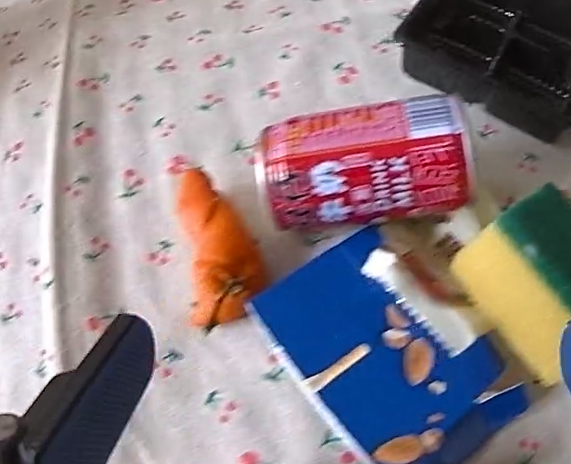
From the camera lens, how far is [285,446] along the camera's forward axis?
19.2 centimetres

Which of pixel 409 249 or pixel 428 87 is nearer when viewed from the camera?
pixel 409 249

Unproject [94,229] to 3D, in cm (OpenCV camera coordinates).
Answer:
(-9.5, 0.0, 23.9)

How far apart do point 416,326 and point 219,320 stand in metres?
0.082

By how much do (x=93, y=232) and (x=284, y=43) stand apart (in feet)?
0.527

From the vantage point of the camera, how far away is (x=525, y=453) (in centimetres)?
18.1

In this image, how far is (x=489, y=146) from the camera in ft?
0.835

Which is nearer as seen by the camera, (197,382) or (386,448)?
(386,448)

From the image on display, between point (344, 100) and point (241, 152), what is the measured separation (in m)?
0.066

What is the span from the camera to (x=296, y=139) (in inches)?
7.89

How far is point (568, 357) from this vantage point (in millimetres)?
101

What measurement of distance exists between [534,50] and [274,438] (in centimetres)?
25.3

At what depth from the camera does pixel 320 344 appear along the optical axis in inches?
7.56

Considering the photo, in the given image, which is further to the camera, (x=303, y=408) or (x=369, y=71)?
(x=369, y=71)

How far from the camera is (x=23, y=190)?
0.247m

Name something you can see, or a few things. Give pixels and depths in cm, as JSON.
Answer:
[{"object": "yellow-green sponge", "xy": [540, 280], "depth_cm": 14.6}, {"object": "black divided tray", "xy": [503, 41], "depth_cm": 25.6}, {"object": "red can", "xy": [365, 174], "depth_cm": 19.2}, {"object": "orange peel-like scrap", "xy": [217, 251], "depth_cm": 21.1}, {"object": "blue snack box", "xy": [384, 370], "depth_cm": 18.6}]

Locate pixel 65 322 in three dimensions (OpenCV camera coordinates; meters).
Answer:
(-0.102, 0.043, 0.214)

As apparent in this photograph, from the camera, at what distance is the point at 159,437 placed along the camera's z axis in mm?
194
